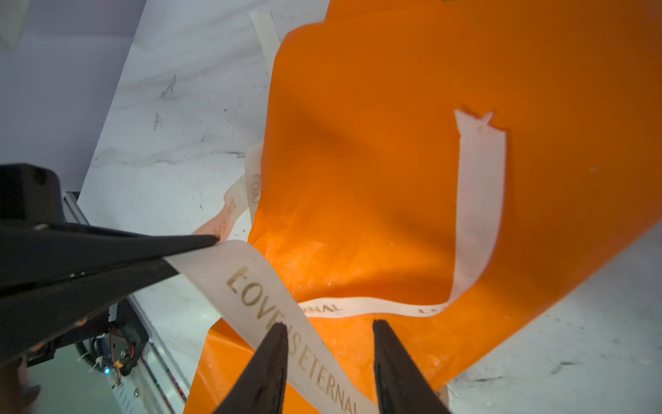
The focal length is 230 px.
The distance from the camera to the cream lettered ribbon located at [258, 283] is 103mm.
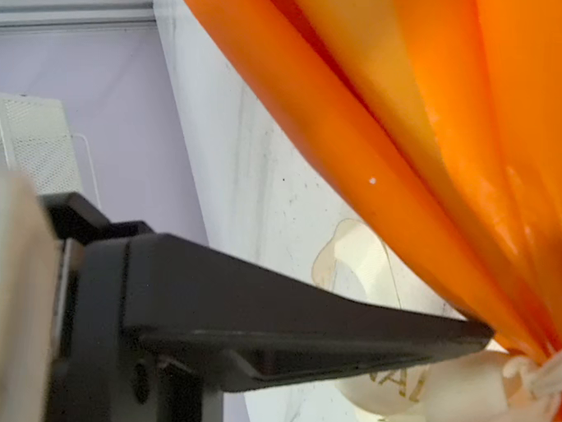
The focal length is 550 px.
The distance from the camera to the spot at pixel [305, 299] is 118mm.
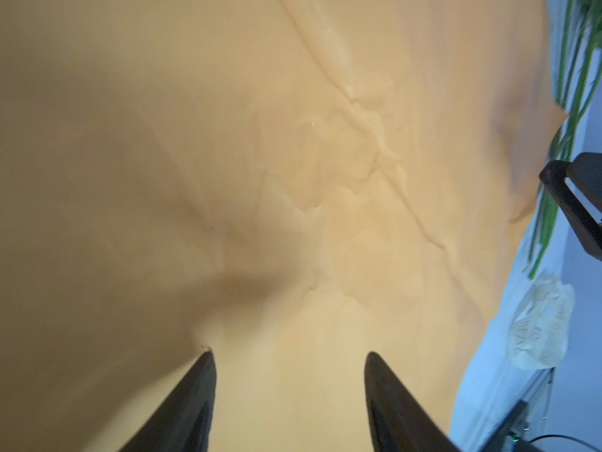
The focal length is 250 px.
The distance from the camera to the spot at pixel [89, 133] is 72mm.
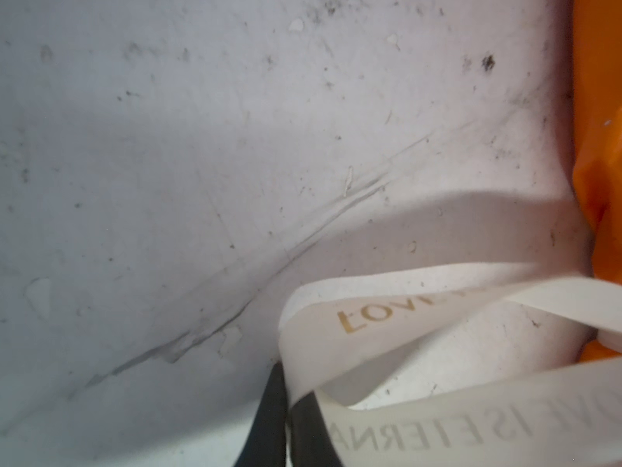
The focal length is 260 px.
The distance from the camera to the spot at pixel [587, 135] is 119mm.
